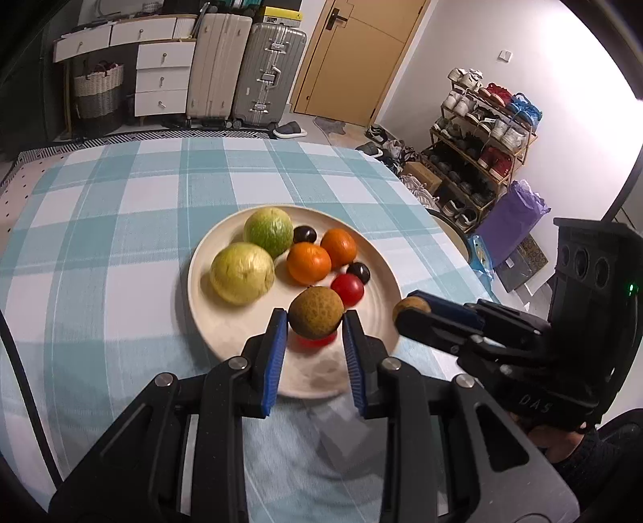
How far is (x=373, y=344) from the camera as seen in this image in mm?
94

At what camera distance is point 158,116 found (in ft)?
4.431

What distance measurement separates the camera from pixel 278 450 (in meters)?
0.155

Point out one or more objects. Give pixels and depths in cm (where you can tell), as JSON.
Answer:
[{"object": "red tomato", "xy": [347, 289], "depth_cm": 25.0}, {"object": "basket", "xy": [98, 91]}, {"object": "cream plate", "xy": [225, 322], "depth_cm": 21.6}, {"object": "table", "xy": [120, 209], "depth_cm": 25.2}, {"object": "brown longan", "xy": [316, 311], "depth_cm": 12.2}, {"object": "door", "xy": [361, 60], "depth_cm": 191.8}]

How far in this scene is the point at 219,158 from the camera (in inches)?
15.49

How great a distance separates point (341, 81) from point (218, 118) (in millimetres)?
1362

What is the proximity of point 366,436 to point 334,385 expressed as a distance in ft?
0.212

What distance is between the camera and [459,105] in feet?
4.501

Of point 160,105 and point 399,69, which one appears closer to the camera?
point 160,105

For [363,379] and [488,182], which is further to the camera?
[488,182]

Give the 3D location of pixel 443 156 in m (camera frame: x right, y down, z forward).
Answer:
(1.056, -0.793, 1.740)

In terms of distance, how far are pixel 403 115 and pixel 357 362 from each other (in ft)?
9.349

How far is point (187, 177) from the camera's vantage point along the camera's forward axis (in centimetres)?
33.5

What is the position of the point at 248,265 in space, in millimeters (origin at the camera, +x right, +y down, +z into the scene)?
(-56, 11, 202)

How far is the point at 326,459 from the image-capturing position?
0.159 meters

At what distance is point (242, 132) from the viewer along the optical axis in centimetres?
158.7

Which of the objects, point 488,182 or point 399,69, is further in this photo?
point 399,69

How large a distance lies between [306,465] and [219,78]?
1884 millimetres
